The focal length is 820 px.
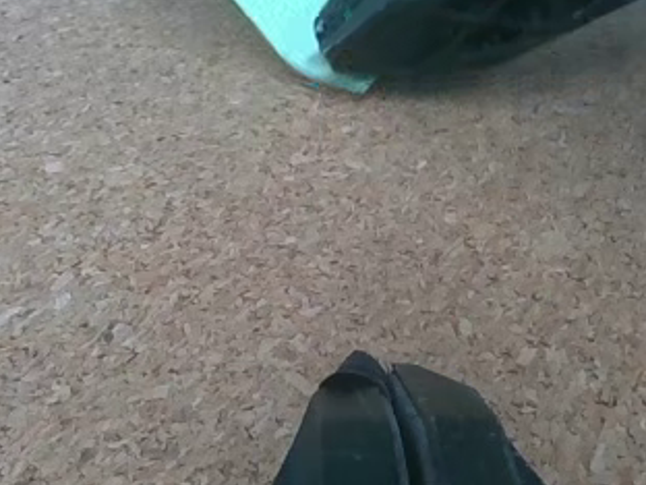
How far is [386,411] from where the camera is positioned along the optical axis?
0.083 meters

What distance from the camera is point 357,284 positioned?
124mm

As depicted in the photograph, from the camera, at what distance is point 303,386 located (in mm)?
110

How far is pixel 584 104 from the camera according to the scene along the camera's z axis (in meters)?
0.159

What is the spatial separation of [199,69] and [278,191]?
0.140 feet

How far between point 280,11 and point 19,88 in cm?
5.4

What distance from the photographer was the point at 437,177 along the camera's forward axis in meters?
0.143

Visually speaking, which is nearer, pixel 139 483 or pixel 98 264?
pixel 139 483

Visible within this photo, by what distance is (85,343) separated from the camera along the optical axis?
11.6 cm

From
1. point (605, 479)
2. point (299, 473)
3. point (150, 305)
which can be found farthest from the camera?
point (150, 305)

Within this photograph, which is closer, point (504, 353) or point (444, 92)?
point (504, 353)

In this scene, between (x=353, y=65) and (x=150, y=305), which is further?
(x=353, y=65)

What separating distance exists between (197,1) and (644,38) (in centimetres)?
9.8

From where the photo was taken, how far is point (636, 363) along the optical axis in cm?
11.2

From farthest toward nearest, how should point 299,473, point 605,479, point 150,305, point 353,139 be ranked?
point 353,139 > point 150,305 > point 605,479 > point 299,473

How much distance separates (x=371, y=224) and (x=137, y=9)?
0.089 metres

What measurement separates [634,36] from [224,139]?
91 mm

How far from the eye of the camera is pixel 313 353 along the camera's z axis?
11.4 centimetres

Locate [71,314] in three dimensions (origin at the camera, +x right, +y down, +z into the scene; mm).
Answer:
(-37, 11, 120)

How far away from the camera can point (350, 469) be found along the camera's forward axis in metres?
0.073

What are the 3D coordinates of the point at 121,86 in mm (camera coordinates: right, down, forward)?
(-40, -31, 165)

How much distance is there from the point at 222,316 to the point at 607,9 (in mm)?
86

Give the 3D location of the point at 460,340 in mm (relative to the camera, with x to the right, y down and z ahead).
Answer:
(20, 14, 115)
